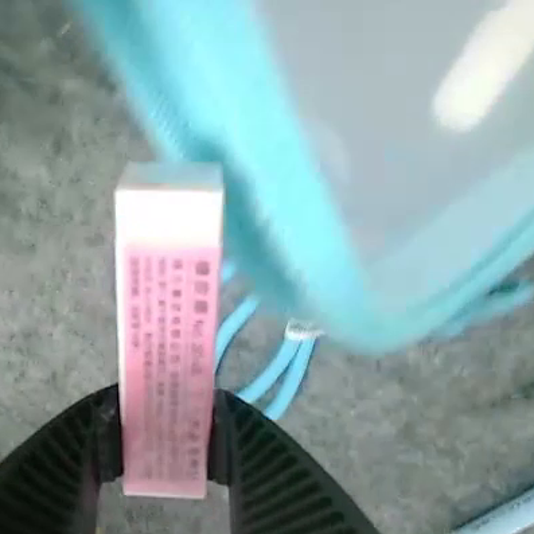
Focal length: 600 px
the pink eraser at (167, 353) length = 2.7 inches
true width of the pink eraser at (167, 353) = 0.7 inches
